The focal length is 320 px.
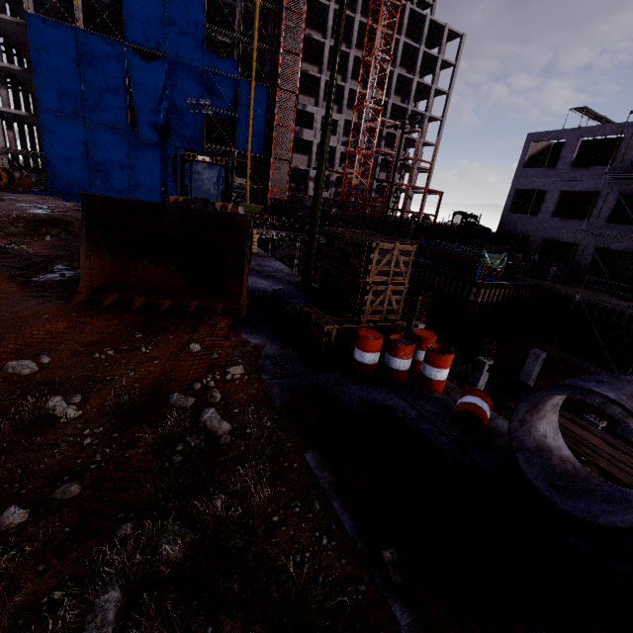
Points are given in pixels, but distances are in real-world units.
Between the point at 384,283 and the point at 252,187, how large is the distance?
43643mm

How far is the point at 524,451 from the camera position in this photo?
15.2 feet

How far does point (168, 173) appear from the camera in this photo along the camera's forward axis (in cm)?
3906

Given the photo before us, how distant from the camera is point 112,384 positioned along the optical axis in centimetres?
533

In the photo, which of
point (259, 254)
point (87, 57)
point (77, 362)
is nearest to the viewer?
point (77, 362)

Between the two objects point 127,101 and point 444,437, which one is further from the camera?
point 127,101

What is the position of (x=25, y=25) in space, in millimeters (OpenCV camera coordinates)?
(-28846, -28846, 31344)

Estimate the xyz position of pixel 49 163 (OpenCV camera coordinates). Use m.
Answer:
(-28.69, -16.45, 34.06)

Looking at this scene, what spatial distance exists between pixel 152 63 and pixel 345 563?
47.1 metres

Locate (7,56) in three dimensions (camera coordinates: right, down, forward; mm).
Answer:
(-35522, -29839, 36375)

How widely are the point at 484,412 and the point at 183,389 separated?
16.8 feet

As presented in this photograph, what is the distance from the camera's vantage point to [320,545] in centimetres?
332

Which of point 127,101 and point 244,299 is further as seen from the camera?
point 127,101

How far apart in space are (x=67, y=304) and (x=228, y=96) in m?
41.9

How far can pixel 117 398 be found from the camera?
506cm

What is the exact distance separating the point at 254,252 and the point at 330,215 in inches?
886

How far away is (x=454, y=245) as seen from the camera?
22125 millimetres

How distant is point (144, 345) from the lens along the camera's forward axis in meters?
6.51

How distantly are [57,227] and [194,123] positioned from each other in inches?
1142

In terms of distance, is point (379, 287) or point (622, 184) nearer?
point (379, 287)

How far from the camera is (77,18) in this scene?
1271 inches

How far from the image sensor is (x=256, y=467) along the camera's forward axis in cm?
414

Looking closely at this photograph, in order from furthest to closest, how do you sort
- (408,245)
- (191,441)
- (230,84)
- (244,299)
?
1. (230,84)
2. (244,299)
3. (408,245)
4. (191,441)
